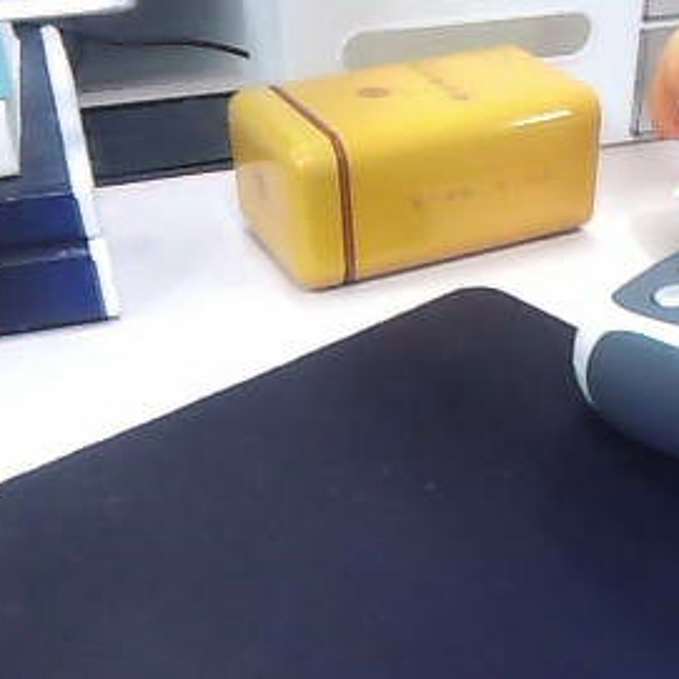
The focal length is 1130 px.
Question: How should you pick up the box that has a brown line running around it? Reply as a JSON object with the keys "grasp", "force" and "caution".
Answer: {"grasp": "close on two opposite long sides, near the middle, if the gripper opens wide enough", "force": "gentle but firm", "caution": "the glossy surface may be slippery, and the line may be a seam where it opens, so keep it level"}

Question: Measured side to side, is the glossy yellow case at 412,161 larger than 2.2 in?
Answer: Yes.

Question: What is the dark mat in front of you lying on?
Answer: The dark mat is lying on the white tabletop.

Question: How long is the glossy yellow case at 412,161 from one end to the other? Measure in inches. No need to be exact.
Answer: It's about 6 in long.

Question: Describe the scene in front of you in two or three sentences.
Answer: I'm looking at a white tabletop with a dark, round-cornered mat in the foreground and a shiny yellow box with a brown line around it further back. Dark blue items with white edges are stacked on the left, and a grey-blue and white object is partly in view on the right. Behind them are pale furnishings or equipment, with a dark cable at the upper left.

